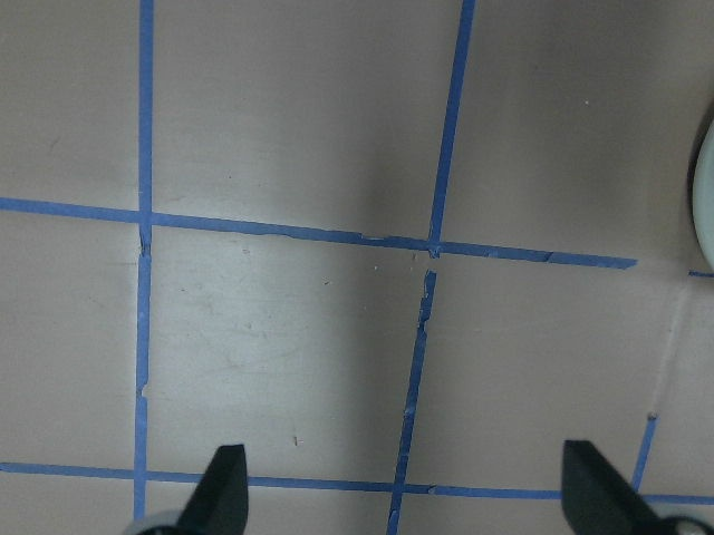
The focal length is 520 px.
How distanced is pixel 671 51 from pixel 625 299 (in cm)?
20.9

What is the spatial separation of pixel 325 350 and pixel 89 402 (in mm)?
210

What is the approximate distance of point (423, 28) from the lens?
0.398 m

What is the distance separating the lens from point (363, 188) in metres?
0.424

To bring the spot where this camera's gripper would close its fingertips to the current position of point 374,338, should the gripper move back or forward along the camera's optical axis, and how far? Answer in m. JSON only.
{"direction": "forward", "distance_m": 0.296}

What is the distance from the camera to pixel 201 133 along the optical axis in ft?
1.326

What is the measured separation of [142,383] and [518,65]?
1.349 ft

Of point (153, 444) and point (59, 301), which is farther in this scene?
point (153, 444)

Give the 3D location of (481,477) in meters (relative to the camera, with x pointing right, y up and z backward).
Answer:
(0.117, -0.201, -0.498)

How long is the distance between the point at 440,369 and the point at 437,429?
0.061 metres

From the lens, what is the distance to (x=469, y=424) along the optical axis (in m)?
0.483

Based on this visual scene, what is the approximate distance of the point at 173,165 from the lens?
40.8cm

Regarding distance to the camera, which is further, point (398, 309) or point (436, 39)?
point (398, 309)

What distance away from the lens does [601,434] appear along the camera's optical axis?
49.7 cm

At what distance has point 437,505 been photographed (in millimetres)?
502

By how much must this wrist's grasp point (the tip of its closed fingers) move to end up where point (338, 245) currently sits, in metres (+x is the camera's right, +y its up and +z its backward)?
(-0.030, 0.077, -0.273)

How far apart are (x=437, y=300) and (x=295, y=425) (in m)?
0.172

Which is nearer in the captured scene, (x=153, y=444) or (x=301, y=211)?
(x=301, y=211)

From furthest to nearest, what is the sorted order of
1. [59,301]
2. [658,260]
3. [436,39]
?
[658,260] > [59,301] > [436,39]

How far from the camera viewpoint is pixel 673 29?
41.2 cm

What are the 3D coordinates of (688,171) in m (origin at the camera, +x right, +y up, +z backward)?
(0.281, 0.084, -0.441)

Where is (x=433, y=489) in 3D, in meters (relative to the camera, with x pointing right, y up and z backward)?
(0.071, -0.212, -0.497)

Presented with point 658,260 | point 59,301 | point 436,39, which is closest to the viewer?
point 436,39

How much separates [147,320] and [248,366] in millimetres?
93

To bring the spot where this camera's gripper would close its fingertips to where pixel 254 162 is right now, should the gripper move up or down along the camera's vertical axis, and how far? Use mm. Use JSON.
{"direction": "up", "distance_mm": 143}

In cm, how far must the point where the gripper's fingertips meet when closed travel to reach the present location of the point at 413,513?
38.8

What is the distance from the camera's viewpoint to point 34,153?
1.307 feet
